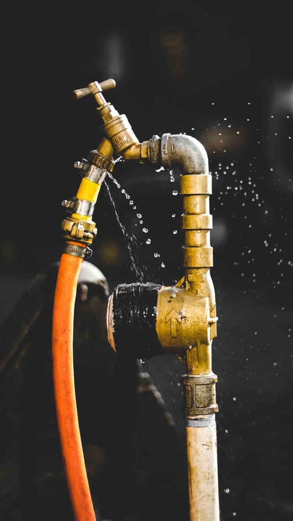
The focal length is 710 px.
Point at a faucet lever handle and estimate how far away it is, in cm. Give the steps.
Position in the image: (93, 88)
Endpoints: (73, 95), (115, 82)
Apparent span = √((115 - 73)² + (95 - 82)²) = 44 px
Real span ≈ 4.8 cm
Depth = focal length × real span / apparent span = 710 × 4.8 / 44 = 77.5 cm
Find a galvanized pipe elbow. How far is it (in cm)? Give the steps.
Position in the image: (179, 153)
Endpoints: (149, 144), (208, 163)
Apparent span = √((208 - 149)² + (163 - 144)²) = 62 px
Real span ≈ 6.6 cm
Depth = focal length × real span / apparent span = 710 × 6.6 / 62 = 75.6 cm
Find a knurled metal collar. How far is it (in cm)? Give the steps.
Position in the image: (79, 230)
Endpoints: (61, 225), (96, 234)
Apparent span = √((96 - 61)² + (234 - 225)²) = 36 px
Real span ≈ 3.9 cm
Depth = focal length × real span / apparent span = 710 × 3.9 / 36 = 76.9 cm
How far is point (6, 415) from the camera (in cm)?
80.6
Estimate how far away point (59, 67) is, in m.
0.942
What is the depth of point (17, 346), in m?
0.812
